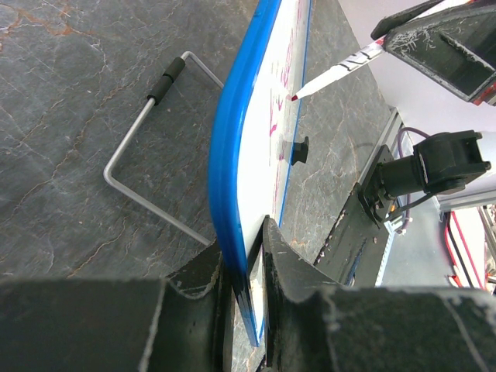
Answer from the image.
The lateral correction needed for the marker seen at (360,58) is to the right.
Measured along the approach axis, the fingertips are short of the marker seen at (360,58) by 11.4 cm.
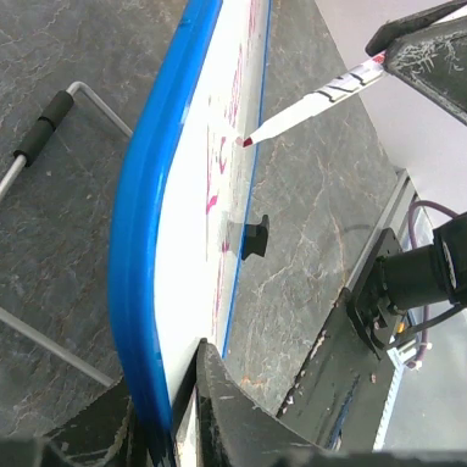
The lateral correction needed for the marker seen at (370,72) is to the right.
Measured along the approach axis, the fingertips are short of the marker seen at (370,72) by 12.5 cm.
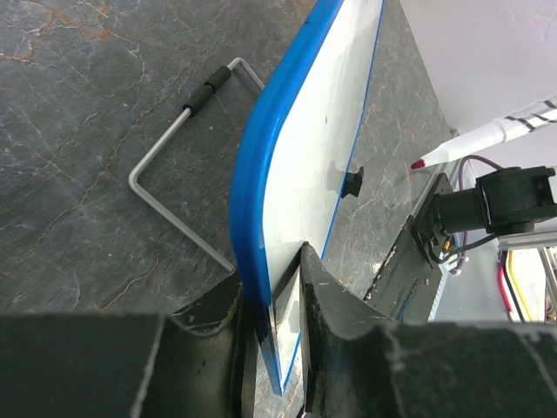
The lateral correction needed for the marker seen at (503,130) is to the right.
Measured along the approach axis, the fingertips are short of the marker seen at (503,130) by 2.1 cm.
